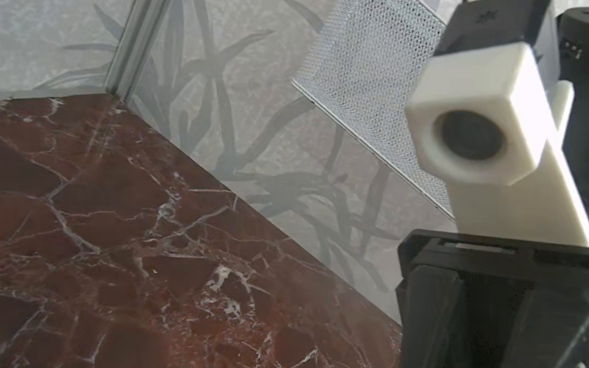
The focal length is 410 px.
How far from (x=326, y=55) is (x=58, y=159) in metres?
0.348

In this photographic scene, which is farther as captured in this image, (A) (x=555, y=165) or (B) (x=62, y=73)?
(B) (x=62, y=73)

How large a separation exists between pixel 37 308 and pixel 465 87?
0.407m

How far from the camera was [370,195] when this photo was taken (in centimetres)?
72.1

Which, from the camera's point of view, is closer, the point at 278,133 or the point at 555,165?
the point at 555,165

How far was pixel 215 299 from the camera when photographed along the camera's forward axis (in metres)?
0.505

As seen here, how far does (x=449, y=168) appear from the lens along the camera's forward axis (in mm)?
121

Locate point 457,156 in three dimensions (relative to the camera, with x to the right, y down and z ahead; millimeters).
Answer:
(49, -8, 119)

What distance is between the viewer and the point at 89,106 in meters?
0.691

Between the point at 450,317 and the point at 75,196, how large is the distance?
0.492 metres

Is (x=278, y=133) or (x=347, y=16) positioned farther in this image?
(x=278, y=133)

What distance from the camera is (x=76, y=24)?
2.255 ft

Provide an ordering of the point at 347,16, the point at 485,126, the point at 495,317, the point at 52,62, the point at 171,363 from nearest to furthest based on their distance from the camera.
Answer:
the point at 485,126
the point at 495,317
the point at 171,363
the point at 347,16
the point at 52,62

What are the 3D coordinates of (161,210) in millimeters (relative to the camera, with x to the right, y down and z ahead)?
(-169, 36, 584)

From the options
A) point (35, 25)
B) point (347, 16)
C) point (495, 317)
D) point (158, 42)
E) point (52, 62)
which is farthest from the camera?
point (158, 42)

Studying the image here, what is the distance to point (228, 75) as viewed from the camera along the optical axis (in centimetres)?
75.9

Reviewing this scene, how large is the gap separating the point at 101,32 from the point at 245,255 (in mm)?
405

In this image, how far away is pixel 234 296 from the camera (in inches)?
20.73

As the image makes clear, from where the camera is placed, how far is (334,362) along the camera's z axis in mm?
519

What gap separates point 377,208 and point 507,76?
635 mm

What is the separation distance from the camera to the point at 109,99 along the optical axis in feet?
2.435

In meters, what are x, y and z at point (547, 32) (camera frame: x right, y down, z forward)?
(0.072, -0.040, 0.111)

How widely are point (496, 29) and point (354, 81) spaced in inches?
18.13
